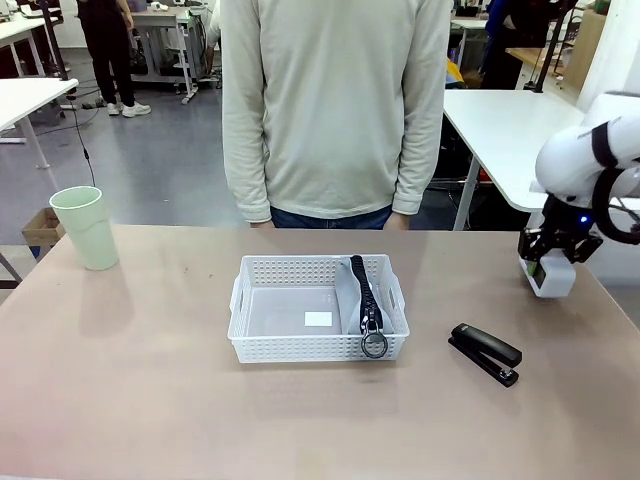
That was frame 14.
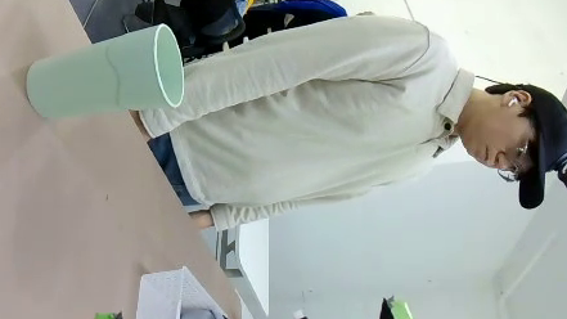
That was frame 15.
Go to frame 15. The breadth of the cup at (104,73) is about 7.1 cm.
